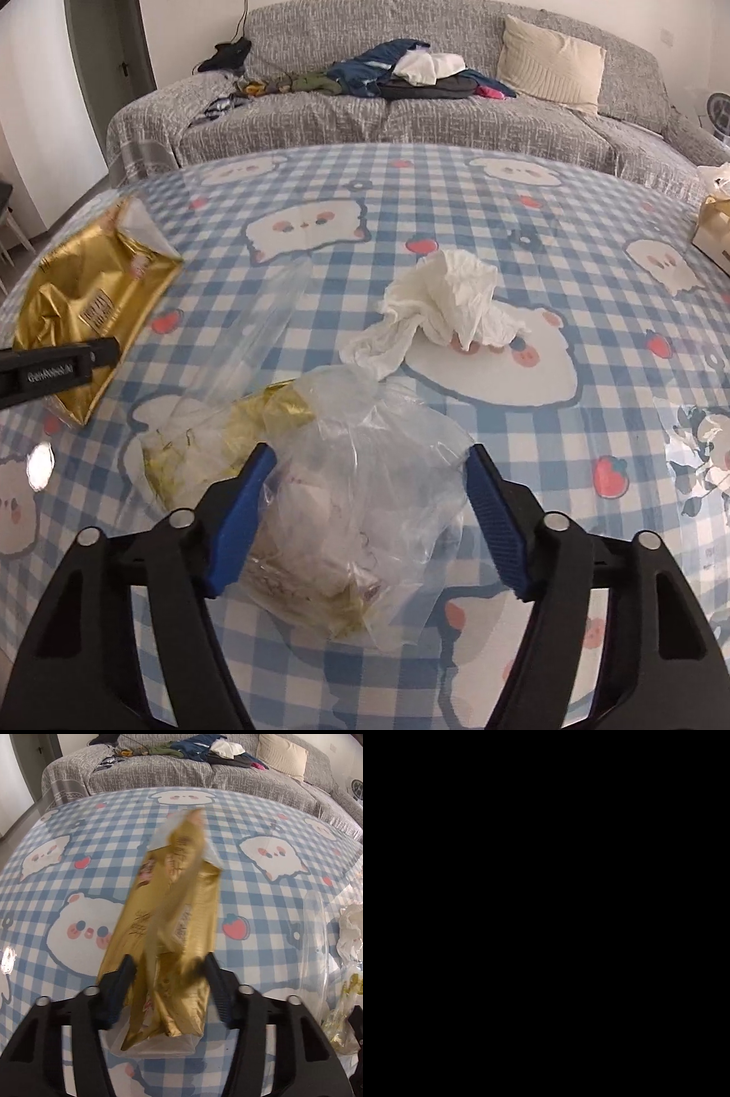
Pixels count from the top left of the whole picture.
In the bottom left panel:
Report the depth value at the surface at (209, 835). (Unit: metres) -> About 0.205 m from the camera.
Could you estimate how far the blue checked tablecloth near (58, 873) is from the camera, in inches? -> Estimated at 6.7 in.
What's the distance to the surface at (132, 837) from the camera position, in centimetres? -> That's 20.0 cm.
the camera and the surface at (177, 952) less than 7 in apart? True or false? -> True
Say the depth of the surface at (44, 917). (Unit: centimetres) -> Depth: 14.3 cm.
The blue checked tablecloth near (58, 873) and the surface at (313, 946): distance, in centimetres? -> Around 30.6 cm.
